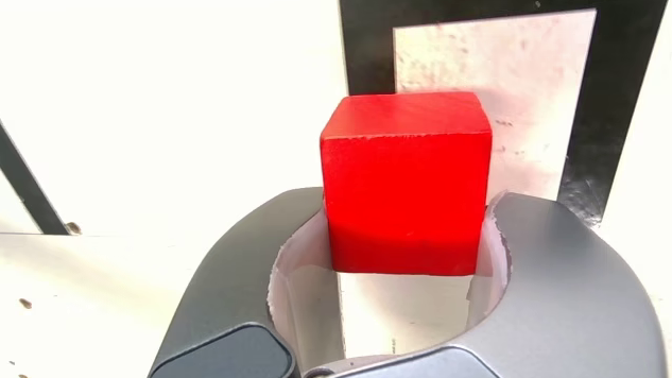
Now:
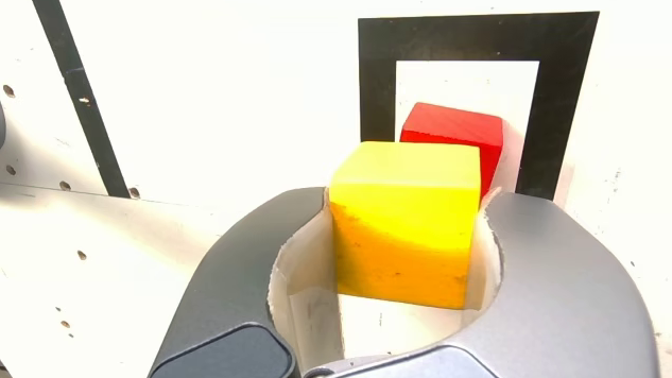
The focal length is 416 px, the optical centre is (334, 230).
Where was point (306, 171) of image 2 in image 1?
[284, 185]
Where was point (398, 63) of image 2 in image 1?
[395, 30]
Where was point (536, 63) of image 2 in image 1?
[592, 12]
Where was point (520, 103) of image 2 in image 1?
[566, 71]
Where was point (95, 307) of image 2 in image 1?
[53, 358]
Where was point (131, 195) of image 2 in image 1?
[70, 232]
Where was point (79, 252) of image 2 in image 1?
[21, 300]
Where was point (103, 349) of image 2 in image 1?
out of view
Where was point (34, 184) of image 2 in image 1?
out of view
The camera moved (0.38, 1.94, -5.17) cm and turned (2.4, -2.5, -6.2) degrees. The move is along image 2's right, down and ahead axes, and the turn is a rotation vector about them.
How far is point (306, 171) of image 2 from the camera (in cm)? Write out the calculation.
In image 1: (284, 185)
Lens distortion: small
Corrected for the turn = (284, 185) rotated by (-2.4, 2.5, 6.2) degrees = (307, 199)
Disparity in y = 199 − 171 = 28 px
Pixels from centre = 199 − 230 = -31 px
Depth = (focal length × move down − pixels from centre × move ahead) / disparity = (416 × 1.94 − (-31) × (-5.17)) / 28 = (807.04 − 160.27) / 28 = 646.77 / 28 = 23.1 cm
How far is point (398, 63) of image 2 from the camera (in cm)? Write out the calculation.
In image 1: (395, 30)
Lens distortion: small
Corrected for the turn = (395, 30) rotated by (-2.4, 2.5, 6.2) degrees = (432, 58)
Disparity in x = 432 − 398 = 34 px
Pixels from centre = 432 − 334 = 98 px
Depth = (focal length × move right − pixels from centre × move ahead) / disparity = (416 × 0.38 − 98 × (-5.17)) / 34 = (158.08 − (-506.66)) / 34 = 664.74 / 34 = 19.6 cm
